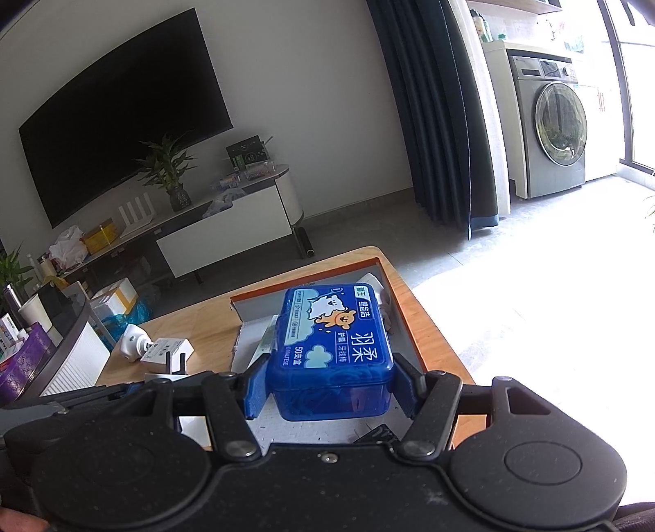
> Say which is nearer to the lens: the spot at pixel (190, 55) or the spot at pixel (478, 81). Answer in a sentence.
The spot at pixel (478, 81) is closest.
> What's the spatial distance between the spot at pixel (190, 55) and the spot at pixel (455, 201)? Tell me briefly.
Roughly 1.52 meters.
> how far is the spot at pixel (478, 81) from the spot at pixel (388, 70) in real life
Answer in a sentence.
I'd say 0.54 meters.
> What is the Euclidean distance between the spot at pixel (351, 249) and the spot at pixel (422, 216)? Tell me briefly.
Roughly 0.44 meters.
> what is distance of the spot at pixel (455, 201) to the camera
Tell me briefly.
Around 1.24 meters.
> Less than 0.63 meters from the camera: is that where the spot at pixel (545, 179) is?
no
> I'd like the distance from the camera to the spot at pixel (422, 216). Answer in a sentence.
I'd estimate 1.54 meters.
